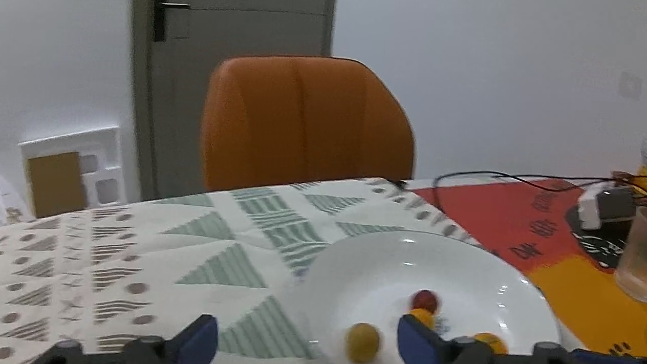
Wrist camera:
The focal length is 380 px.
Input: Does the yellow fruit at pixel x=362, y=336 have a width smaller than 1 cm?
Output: no
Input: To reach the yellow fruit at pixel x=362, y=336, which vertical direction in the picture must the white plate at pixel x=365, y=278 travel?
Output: down
